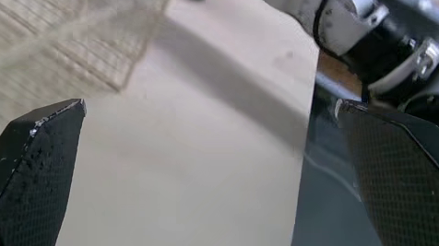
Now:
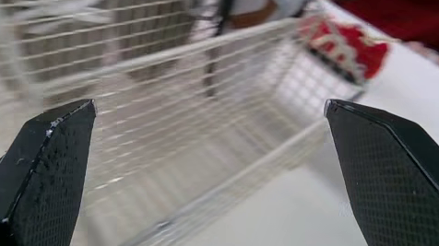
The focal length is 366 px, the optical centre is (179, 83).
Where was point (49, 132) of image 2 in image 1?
on the gripper
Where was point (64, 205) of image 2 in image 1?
on the gripper
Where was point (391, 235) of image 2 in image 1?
on the gripper
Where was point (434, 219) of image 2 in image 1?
on the gripper
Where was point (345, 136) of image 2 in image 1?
on the gripper
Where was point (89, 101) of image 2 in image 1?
on the gripper
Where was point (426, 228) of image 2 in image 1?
on the gripper
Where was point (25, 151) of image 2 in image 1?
on the gripper
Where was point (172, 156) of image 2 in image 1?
out of view
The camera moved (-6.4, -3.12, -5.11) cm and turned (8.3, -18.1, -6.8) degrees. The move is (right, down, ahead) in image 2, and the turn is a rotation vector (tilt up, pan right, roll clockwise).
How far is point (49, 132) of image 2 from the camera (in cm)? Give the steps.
In image 1: it moves with the camera, so can't triangulate
Estimated depth ≈ 7.2 cm
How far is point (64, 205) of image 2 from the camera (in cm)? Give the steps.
In image 1: it moves with the camera, so can't triangulate
Estimated depth ≈ 7.6 cm
